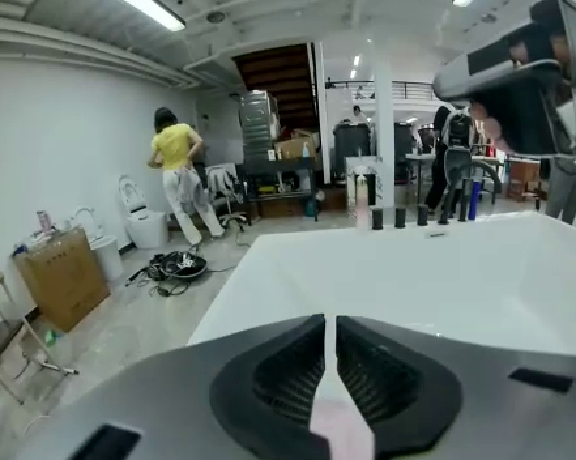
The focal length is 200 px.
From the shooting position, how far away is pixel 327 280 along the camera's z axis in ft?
2.55

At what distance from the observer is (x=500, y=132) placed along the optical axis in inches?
3.75

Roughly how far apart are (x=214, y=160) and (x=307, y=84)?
2.95 m

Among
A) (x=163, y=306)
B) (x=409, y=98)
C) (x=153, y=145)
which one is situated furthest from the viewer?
(x=409, y=98)

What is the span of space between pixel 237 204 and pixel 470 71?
10.403 feet

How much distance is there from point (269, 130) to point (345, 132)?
1229 mm

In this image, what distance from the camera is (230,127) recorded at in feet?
15.29

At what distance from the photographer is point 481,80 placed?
80 mm

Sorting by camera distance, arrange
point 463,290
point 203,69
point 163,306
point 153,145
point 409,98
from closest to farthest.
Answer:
point 463,290, point 163,306, point 153,145, point 203,69, point 409,98

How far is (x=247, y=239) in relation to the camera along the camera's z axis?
241.9cm

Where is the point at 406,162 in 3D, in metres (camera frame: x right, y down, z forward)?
(1.891, -1.099, 2.690)

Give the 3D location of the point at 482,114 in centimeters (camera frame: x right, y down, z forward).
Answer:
(16.4, -10.2, 10.2)

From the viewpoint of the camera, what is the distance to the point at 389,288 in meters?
0.73

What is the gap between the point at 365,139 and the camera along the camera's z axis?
2.80m

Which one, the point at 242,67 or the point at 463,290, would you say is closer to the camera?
the point at 463,290

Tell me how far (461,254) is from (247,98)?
138.84 inches

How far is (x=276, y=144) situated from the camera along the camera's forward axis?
285.0 centimetres

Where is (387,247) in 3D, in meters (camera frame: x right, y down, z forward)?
(0.394, 0.076, 0.723)

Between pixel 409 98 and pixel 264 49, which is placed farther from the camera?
pixel 409 98

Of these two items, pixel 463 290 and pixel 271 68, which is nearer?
pixel 463 290

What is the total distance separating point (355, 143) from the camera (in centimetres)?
285.5

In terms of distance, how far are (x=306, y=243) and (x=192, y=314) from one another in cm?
108.7

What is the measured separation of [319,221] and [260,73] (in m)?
3.04
